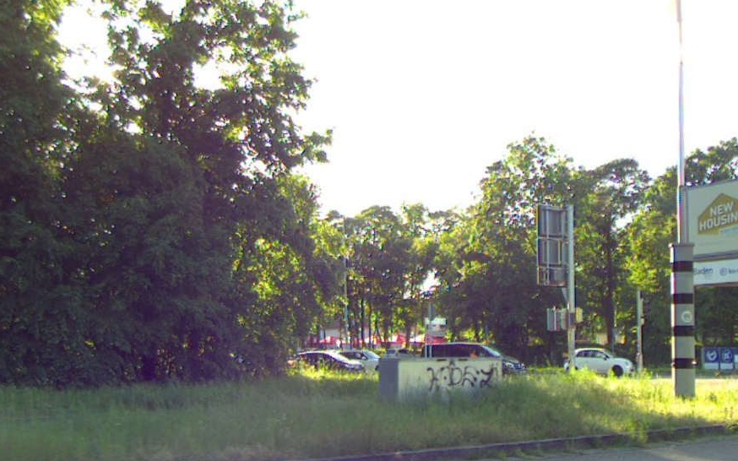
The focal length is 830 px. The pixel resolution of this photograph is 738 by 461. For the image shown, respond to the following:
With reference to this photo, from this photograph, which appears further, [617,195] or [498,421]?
[617,195]

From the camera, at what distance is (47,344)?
23386mm

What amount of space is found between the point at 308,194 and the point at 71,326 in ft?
44.5

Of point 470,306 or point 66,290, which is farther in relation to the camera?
point 470,306

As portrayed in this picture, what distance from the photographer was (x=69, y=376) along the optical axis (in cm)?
2390

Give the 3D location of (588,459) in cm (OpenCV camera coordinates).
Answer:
(254, 257, 964)

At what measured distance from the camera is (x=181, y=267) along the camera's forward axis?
25.5 meters

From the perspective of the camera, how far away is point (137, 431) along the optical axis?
30.2ft

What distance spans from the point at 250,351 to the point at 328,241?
28.1 feet

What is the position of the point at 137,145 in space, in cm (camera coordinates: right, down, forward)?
(-742, -259, 2648)

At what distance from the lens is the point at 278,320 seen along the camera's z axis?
31.3 m

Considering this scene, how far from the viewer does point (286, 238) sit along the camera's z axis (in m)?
34.4

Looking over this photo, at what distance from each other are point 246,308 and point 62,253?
26.4 feet

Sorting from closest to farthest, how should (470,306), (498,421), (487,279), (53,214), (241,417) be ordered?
(241,417) → (498,421) → (53,214) → (487,279) → (470,306)

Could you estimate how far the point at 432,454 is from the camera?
9.56 m

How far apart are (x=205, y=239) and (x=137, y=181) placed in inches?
112

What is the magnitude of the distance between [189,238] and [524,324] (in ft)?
182

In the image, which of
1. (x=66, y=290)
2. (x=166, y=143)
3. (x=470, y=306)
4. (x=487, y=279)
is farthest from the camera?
(x=470, y=306)

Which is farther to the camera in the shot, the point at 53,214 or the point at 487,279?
the point at 487,279

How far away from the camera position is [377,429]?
9.58 m

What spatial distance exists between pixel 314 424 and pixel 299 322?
22.5m

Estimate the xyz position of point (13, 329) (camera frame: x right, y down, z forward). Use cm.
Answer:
(-1026, 273, 2314)

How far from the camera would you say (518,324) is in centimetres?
6952
